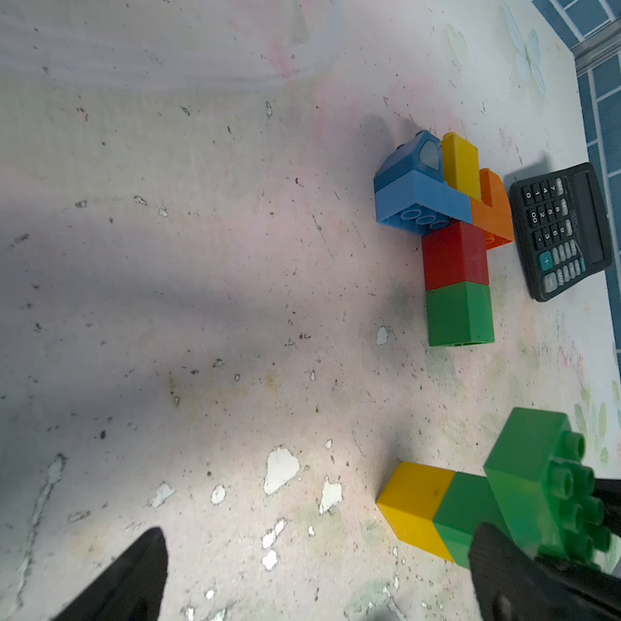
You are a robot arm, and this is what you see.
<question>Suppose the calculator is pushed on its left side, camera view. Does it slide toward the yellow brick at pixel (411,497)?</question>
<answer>no</answer>
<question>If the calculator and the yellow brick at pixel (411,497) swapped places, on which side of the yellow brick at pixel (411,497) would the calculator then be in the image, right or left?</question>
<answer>left</answer>
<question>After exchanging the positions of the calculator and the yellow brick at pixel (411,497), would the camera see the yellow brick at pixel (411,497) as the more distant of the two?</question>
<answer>yes</answer>
